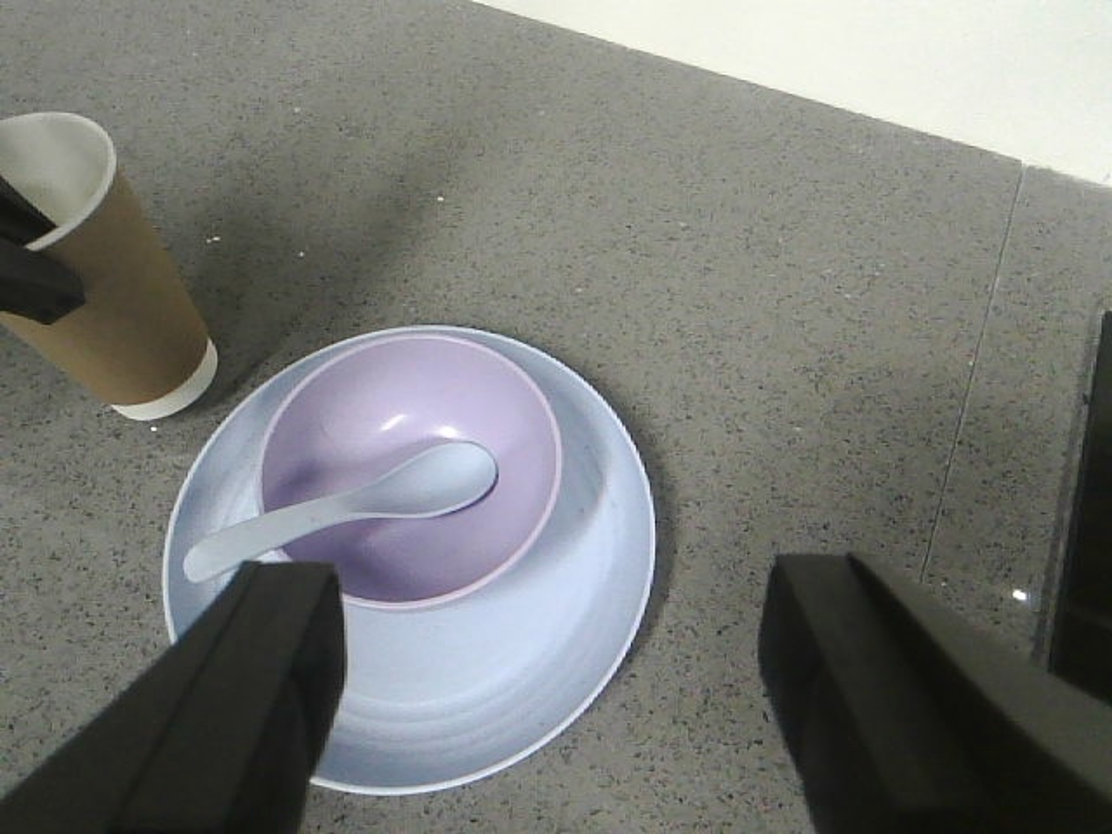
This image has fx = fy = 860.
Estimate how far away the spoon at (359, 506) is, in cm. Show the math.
True size ≈ 14.8 cm
Edge pixels: (182, 565), (494, 462)
Size in the image = sqrt((494 - 182)^2 + (565 - 462)^2) = 329 px
Distance from the camera = focal length * true size / size in the image = 860 * 14.8 / 329 = 38.7 cm
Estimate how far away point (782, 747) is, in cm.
37.1
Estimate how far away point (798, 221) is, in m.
0.534
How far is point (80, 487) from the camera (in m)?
0.431
